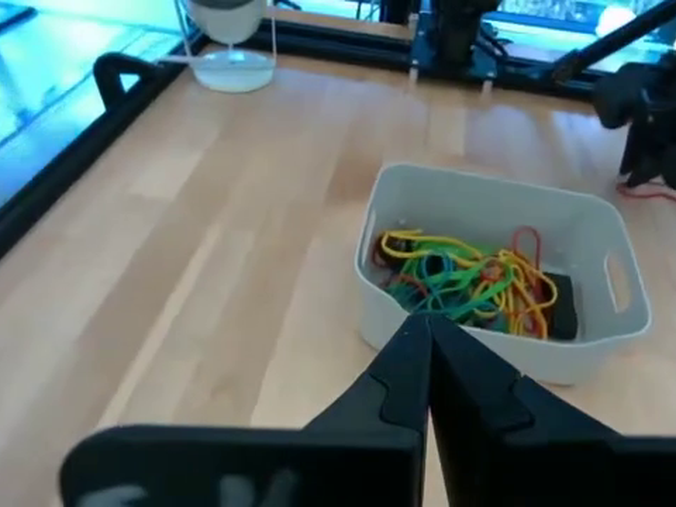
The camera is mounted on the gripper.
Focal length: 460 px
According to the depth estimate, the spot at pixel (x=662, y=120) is 40.4 centimetres from the camera.
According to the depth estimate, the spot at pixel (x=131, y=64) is 57.7 centimetres from the camera.
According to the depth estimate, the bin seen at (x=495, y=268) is 35.6 centimetres from the camera.
